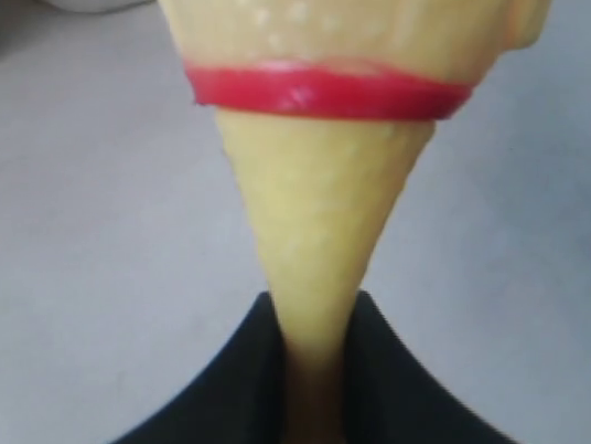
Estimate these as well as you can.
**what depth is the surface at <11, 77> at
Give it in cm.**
35.0 centimeters

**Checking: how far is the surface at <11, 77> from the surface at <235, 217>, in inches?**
6.6 inches

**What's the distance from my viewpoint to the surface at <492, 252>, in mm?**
406 millimeters

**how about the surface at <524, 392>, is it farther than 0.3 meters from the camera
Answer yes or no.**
yes

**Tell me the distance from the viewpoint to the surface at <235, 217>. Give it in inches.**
14.4 inches

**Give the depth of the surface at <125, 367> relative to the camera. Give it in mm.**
334 millimeters

